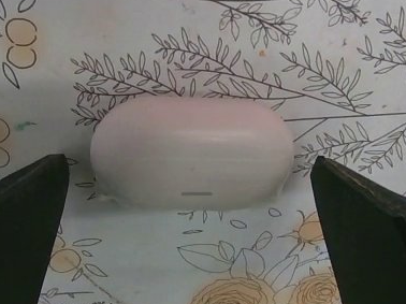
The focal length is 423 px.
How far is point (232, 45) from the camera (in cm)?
14.3
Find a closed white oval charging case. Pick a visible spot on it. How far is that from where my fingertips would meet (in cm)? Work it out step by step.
Where the fingertips would meet: pixel (189, 167), depth ≈ 14.9 cm
Closed white oval charging case: pixel (191, 150), depth ≈ 13.0 cm
Forward = object depth − fingertip depth = 13.0 − 14.9 = -1.9 cm
Right of the fingertips ≈ 0.1 cm
Down from the fingertips ≈ -0.7 cm
Total distance = √(forward² + right² + down²) = √((-1.9)² + 0.1² + (-0.7)²) = 2.0 cm
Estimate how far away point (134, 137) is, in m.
0.130
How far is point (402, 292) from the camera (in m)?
0.088
